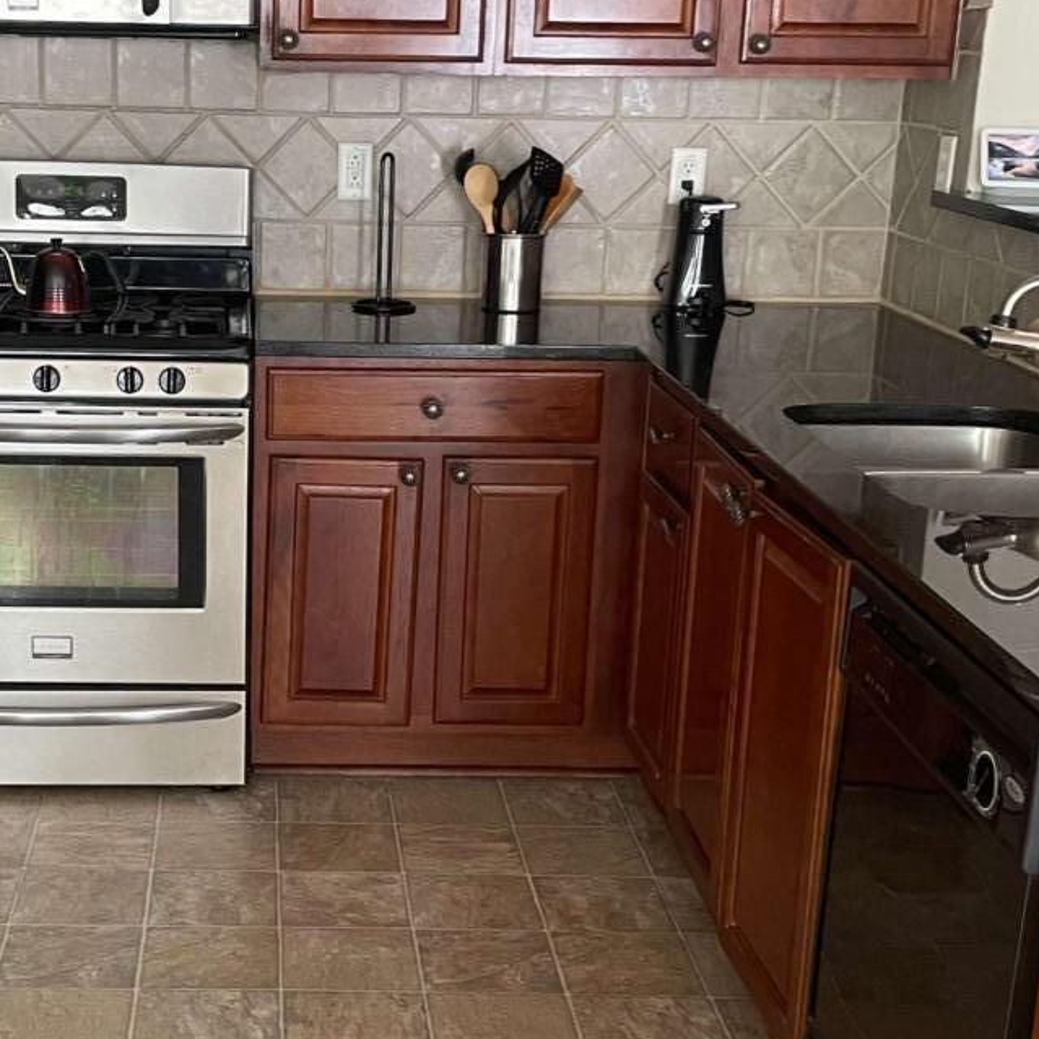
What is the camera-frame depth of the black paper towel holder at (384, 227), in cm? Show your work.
Opposite edges: (383, 150), (403, 317)
Real size parallel to the image plane ≈ 35.0 cm
Size in the image = √((403 − 383)² + (317 − 150)²) = 168 px
Focal length ≈ 1950 px
Distance = focal length × real size ÷ size in the image = 1950 × 35.0 ÷ 168 = 406.2 cm
